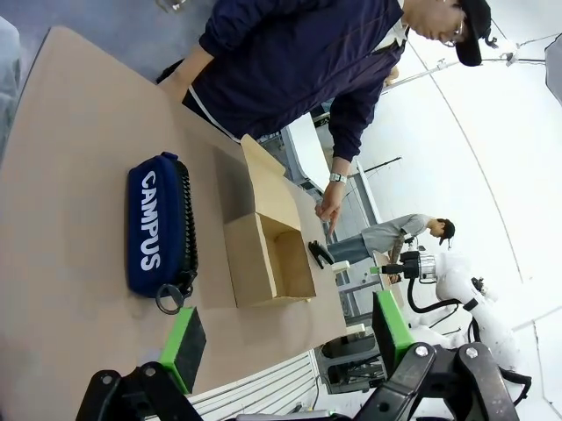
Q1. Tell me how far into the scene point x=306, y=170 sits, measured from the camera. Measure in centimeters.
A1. 148.3 centimeters

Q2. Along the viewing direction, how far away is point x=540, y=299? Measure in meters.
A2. 2.988 meters

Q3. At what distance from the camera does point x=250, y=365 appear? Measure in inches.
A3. 23.2 inches

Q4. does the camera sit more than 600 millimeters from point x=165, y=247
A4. no

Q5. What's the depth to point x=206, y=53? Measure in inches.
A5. 26.7 inches

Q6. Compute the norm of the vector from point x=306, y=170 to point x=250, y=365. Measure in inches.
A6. 41.2 inches

